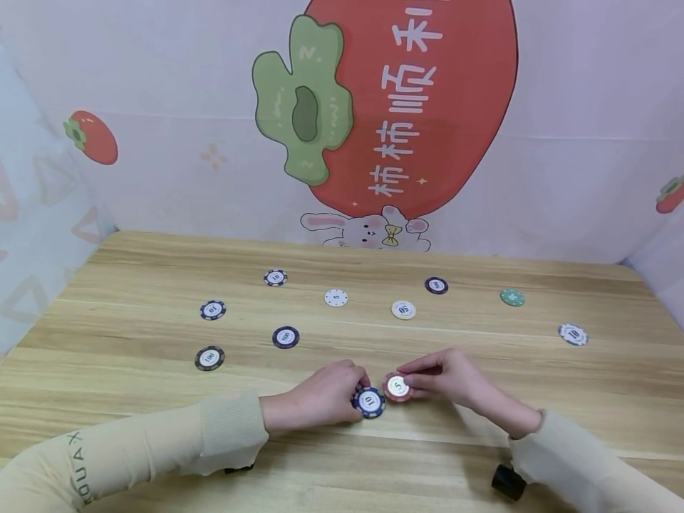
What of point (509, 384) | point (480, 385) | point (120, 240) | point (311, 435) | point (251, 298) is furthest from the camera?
point (120, 240)

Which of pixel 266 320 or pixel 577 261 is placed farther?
pixel 577 261

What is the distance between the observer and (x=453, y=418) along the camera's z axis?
0.43 m

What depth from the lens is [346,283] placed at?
584 mm

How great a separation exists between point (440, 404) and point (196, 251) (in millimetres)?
484

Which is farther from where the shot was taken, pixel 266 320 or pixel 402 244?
pixel 402 244

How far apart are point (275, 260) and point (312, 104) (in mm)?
296

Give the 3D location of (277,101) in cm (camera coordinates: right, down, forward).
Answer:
(-8.7, -23.4, 45.2)

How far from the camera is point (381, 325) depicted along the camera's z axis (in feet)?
1.72

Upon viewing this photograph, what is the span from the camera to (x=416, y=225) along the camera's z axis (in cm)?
60.1

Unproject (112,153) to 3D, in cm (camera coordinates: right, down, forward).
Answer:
(-36.0, -18.0, 51.8)

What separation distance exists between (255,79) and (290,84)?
45 mm

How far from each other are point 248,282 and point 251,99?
1.025 feet

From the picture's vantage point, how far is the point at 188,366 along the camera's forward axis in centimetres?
45.6

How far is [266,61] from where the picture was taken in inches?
16.31

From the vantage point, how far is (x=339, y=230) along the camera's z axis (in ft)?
2.04

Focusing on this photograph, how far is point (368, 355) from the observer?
48.8 cm

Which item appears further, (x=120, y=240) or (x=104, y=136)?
(x=120, y=240)

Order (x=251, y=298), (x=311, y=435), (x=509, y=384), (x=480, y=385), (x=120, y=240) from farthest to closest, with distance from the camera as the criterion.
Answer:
1. (x=120, y=240)
2. (x=251, y=298)
3. (x=509, y=384)
4. (x=311, y=435)
5. (x=480, y=385)

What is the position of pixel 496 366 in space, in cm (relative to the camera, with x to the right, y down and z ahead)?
(22.2, 17.6, 48.8)

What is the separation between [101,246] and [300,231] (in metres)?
0.37

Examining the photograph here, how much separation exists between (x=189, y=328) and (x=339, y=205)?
0.32 metres

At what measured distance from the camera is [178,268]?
1.913ft
